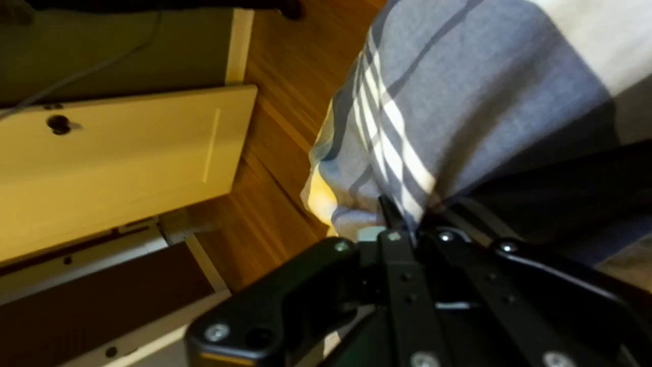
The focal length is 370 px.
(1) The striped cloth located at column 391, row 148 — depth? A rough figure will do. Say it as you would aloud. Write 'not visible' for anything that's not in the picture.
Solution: Fifteen centimetres
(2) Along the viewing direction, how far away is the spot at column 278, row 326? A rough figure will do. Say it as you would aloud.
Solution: Nine centimetres
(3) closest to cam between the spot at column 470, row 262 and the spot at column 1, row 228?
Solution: The spot at column 470, row 262
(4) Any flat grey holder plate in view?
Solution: No
